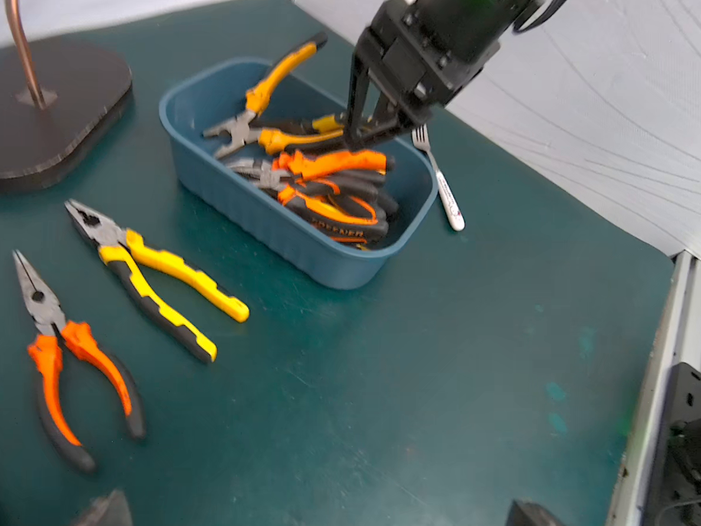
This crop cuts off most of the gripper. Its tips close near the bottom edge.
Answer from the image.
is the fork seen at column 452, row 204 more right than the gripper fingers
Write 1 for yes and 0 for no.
1

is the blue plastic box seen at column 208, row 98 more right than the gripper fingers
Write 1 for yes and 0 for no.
0

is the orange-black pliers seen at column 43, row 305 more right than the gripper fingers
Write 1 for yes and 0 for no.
0

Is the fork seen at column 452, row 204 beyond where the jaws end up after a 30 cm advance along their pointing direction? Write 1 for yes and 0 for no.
1

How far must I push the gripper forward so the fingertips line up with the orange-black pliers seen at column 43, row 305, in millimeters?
Approximately 183 mm.

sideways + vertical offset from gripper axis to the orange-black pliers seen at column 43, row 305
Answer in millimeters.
Left: 191 mm, then down: 40 mm.

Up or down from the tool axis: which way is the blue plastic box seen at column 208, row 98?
Up.

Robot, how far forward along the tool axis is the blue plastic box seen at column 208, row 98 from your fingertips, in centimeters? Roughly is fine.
Approximately 37 cm.

